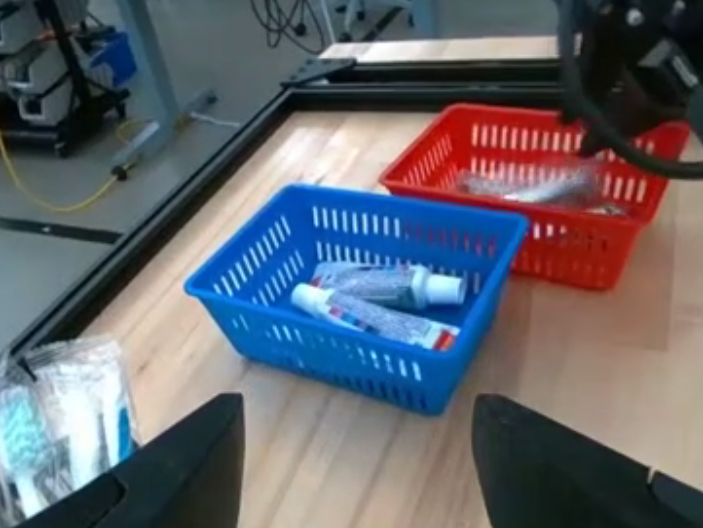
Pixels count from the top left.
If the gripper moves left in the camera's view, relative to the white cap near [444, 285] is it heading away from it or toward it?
away from it
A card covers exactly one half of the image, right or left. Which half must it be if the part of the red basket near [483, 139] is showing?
left
